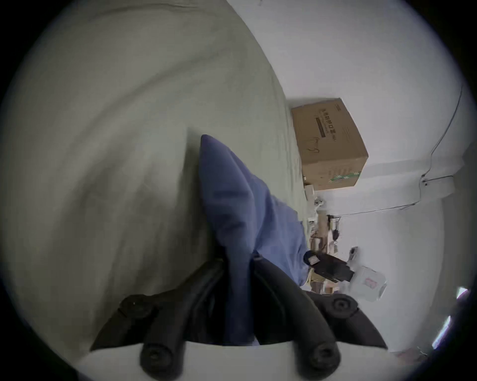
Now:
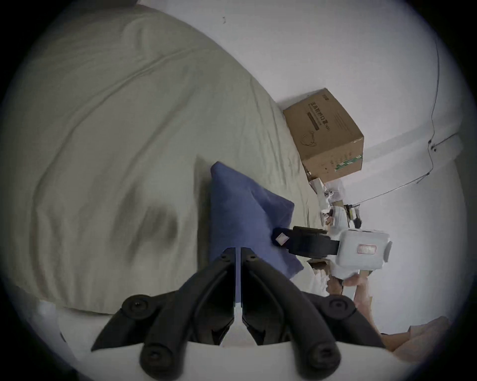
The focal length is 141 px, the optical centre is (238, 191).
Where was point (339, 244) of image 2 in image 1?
[353, 274]
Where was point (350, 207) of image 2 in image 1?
[331, 217]
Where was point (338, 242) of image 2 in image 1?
[352, 273]
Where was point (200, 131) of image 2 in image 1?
[225, 103]
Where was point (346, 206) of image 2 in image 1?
[328, 216]
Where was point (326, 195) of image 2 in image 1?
[315, 203]
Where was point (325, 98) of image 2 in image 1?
[338, 108]
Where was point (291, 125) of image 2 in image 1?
[296, 125]
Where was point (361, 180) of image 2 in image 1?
[347, 195]
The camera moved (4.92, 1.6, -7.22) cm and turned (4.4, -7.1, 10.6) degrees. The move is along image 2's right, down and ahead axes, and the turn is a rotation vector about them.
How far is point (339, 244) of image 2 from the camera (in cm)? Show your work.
Match in image 1: (353, 274)
Lens distortion: too large to triangulate
Depth by eye: about 18.7 cm
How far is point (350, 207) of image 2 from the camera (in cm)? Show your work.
Match in image 1: (331, 217)
Lens distortion: too large to triangulate
Depth by eye: about 220.4 cm
